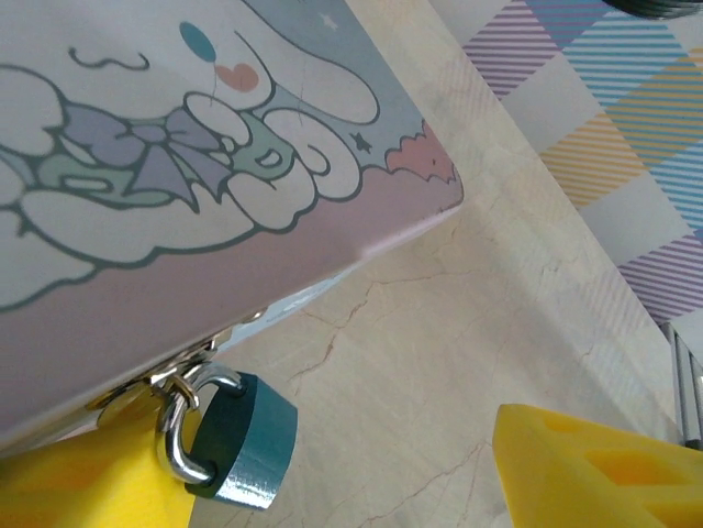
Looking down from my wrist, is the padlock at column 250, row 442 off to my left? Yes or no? yes
